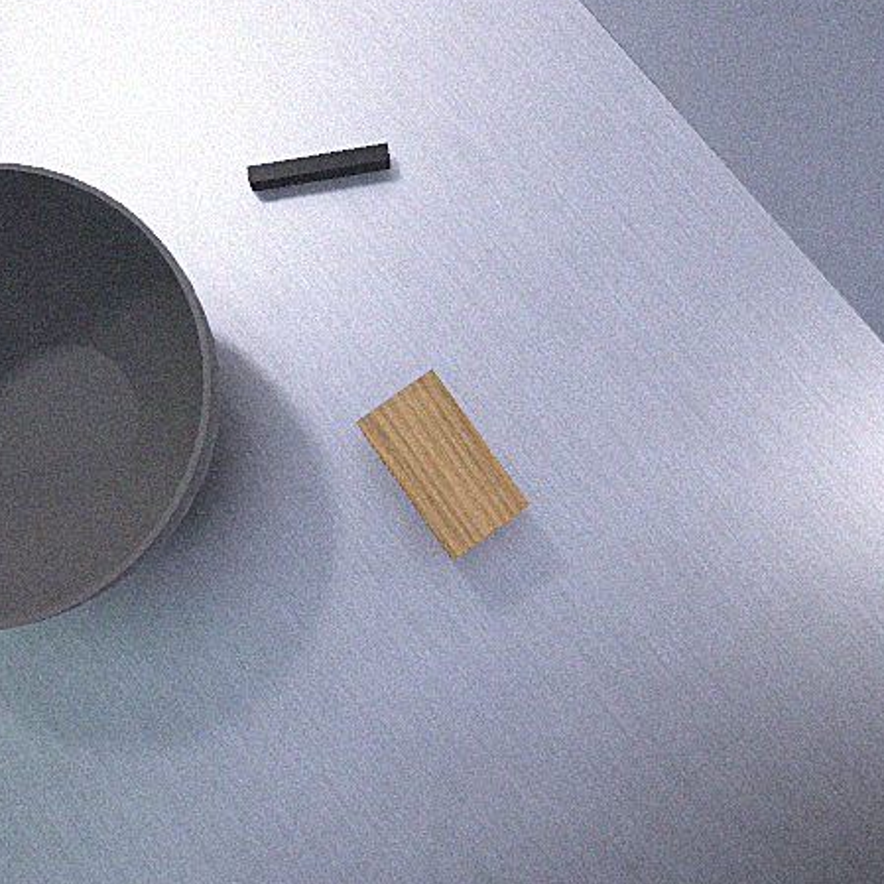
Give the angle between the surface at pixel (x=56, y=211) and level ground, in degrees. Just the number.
73
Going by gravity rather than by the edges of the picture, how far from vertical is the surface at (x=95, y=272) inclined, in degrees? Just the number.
41
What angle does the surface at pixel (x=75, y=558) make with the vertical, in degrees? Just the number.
42
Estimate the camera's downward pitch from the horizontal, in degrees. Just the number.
84
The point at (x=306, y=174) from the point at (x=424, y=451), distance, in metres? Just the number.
0.160
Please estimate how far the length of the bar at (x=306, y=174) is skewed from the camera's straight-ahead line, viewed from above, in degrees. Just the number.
76
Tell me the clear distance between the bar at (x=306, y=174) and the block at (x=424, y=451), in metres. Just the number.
0.115
